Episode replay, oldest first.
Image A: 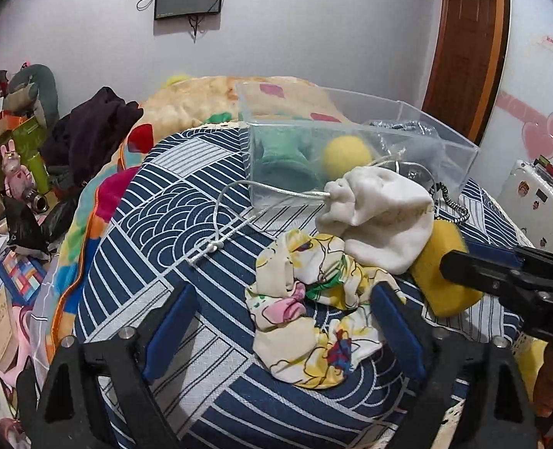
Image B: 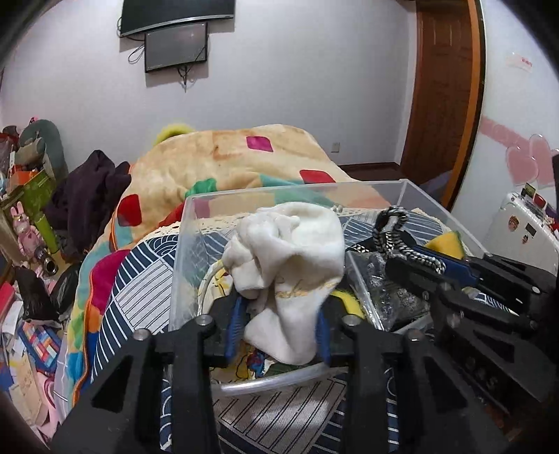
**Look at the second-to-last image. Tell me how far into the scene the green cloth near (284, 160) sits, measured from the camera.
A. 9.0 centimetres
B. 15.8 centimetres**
B. 15.8 centimetres

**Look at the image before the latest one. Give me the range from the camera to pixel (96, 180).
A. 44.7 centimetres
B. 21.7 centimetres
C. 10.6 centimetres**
A. 44.7 centimetres

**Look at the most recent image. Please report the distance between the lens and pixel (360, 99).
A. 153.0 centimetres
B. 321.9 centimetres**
A. 153.0 centimetres

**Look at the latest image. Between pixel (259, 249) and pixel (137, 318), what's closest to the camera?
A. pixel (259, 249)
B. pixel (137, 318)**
A. pixel (259, 249)

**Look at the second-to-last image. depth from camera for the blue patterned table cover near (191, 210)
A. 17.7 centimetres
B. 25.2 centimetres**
A. 17.7 centimetres

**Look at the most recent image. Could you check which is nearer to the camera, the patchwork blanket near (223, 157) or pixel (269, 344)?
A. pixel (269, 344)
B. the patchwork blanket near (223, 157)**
A. pixel (269, 344)

